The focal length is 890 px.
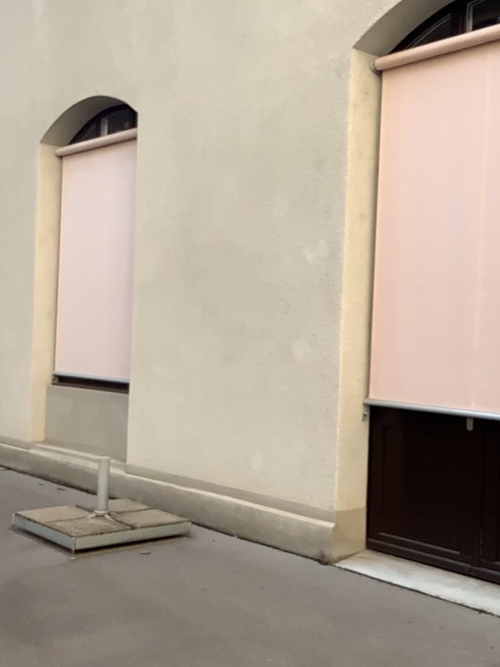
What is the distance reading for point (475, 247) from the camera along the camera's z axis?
16.0ft

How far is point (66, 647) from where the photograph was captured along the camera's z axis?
3.82 meters

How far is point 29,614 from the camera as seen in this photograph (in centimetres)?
422

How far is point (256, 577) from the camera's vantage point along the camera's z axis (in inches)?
194

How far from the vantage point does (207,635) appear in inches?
157

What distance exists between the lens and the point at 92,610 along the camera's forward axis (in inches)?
169

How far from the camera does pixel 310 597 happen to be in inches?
180
